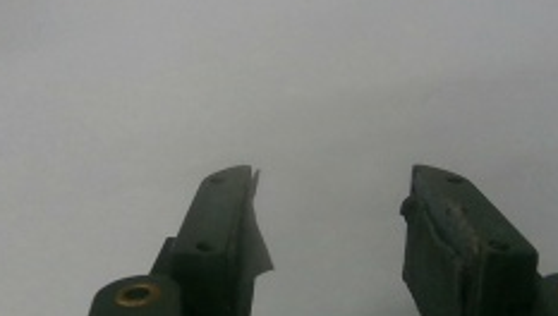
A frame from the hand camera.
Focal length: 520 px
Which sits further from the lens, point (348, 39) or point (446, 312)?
point (348, 39)
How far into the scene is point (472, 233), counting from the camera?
0.074 metres
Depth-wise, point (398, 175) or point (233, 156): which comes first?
point (398, 175)
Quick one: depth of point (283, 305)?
0.139 metres
